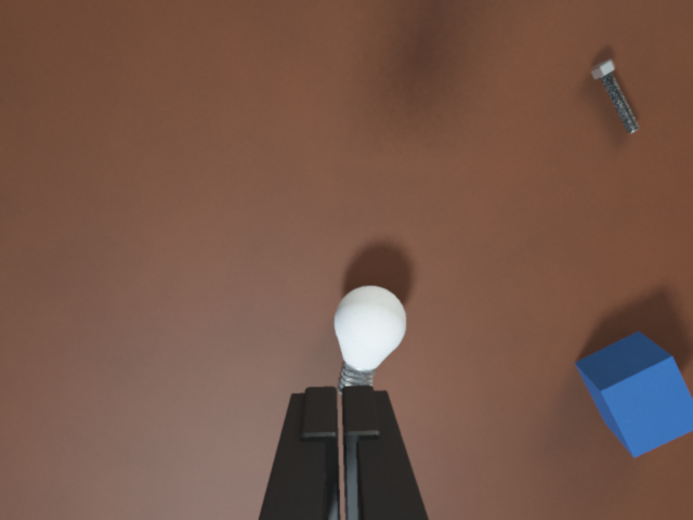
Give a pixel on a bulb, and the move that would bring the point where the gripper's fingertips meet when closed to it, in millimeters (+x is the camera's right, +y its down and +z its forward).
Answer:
(367, 333), offset (8, -13, 59)

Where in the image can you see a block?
[639, 392]

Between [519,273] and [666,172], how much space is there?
0.192ft

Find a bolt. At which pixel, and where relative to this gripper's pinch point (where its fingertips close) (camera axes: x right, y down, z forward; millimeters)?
(615,93), offset (87, -89, 60)

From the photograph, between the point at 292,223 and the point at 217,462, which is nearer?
the point at 292,223

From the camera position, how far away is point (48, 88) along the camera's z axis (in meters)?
0.189

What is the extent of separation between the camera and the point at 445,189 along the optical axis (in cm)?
19.7

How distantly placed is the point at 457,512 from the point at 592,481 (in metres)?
0.053

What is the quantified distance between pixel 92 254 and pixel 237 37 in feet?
0.292

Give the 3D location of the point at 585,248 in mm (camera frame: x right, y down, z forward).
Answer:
(83, -4, 201)

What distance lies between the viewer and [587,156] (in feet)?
0.636

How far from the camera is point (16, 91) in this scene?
0.620ft

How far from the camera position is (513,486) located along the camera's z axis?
8.83 inches

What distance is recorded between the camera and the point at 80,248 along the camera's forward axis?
0.202 meters

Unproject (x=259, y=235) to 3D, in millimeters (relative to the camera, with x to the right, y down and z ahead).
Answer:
(-30, -8, 201)

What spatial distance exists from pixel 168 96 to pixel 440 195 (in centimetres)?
9.6

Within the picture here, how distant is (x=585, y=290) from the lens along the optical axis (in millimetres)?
205

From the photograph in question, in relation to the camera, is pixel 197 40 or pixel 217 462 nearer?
pixel 197 40

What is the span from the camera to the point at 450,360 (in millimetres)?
212
